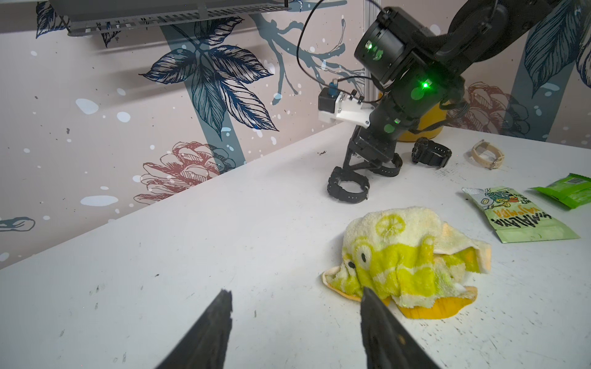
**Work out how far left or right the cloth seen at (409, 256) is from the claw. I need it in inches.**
Approximately 4.7 in right.

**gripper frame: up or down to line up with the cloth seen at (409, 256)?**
It's down in the gripper's frame.

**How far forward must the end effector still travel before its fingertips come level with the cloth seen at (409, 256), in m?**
Roughly 0.096 m.

